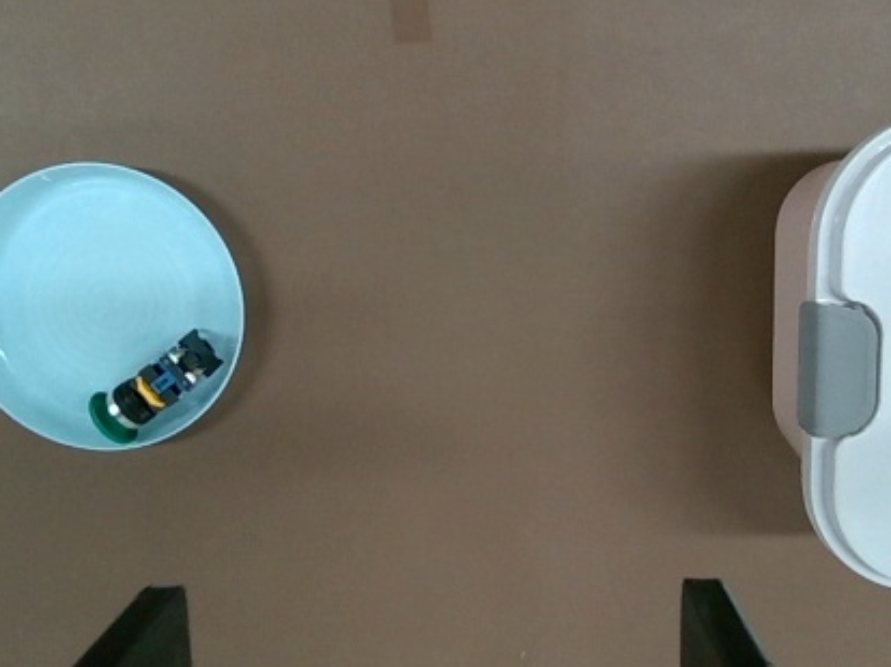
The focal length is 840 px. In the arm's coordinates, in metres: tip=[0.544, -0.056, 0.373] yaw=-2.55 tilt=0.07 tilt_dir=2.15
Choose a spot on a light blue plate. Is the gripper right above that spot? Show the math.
Light blue plate: at (91, 263)
Going straight down, the gripper lands at: (477, 285)
Offset right in the image ~ -0.248 m
Offset up in the image ~ 0.021 m
Image right, in the arm's axes = (cos(yaw), sin(yaw)) = (cos(-2.55), sin(-2.55)) = (-0.830, -0.558)
Image up, in the arm's axes = (-sin(yaw), cos(yaw)) = (0.558, -0.830)
Move = offset right * image right + offset up * image up = -0.248 * (-0.830, -0.558) + 0.021 * (0.558, -0.830) = (0.218, 0.121) m
New position = tip + move = (0.544, -0.056) + (0.218, 0.121) = (0.762, 0.065) m
Distance to move = sqrt(0.218**2 + 0.121**2) = 0.249 m
Lined up (within 0.02 m)? 0.249 >= 0.02, so no
